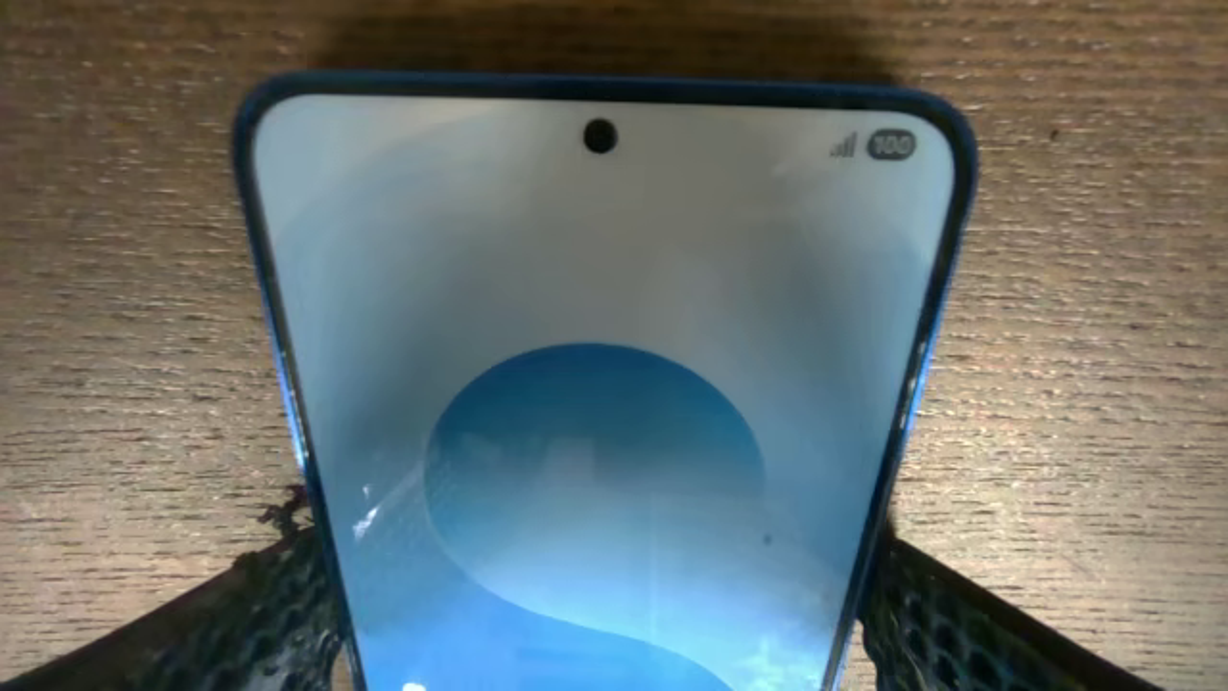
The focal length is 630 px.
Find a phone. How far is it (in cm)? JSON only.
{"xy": [603, 271], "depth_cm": 6.9}
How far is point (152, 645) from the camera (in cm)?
6.2
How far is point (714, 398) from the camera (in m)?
0.075
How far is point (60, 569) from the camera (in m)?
0.101
